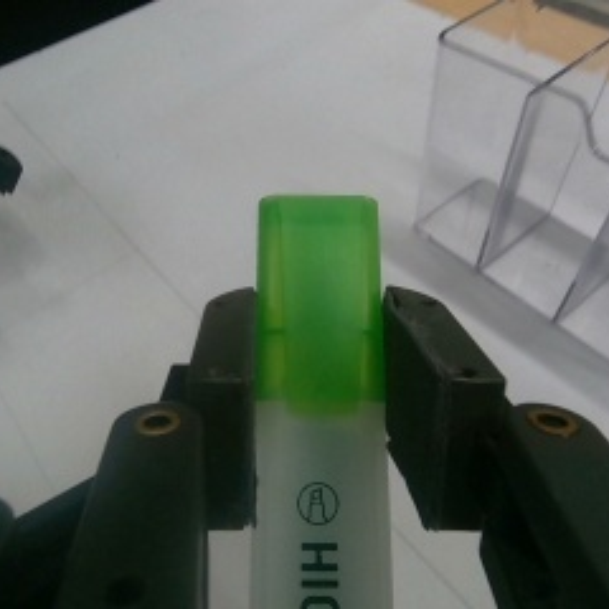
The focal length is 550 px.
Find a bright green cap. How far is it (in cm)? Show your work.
Pixel: (318, 257)
Edge pixels: (319, 196), (319, 412)
Span in the image = 412 − 196 = 216 px
Real span ≈ 3.7 cm
Distance from the camera = focal length × real span / span in the image = 550 × 3.7 / 216 = 9.4 cm
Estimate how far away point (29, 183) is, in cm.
34.0
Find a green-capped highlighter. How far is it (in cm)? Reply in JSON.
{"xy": [320, 536], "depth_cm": 8.4}
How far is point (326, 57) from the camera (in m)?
0.404
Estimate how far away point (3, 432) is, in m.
0.238
